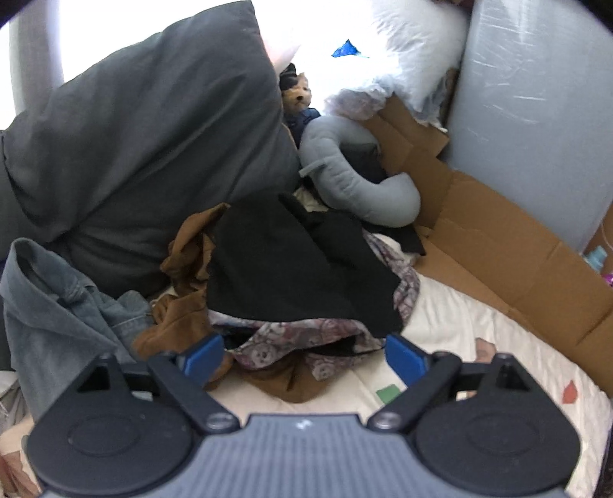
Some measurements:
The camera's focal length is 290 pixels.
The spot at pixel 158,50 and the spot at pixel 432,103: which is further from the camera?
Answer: The spot at pixel 432,103
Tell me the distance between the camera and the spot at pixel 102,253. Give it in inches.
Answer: Roughly 14.2 in
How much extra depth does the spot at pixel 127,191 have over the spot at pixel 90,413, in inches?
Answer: Roughly 12.0 in
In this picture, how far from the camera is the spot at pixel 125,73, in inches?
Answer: Roughly 11.2 in
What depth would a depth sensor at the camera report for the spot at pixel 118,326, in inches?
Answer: Roughly 12.3 in
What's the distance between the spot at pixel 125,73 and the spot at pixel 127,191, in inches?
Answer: Roughly 7.6 in
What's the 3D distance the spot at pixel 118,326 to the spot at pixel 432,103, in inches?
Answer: Roughly 27.6 in
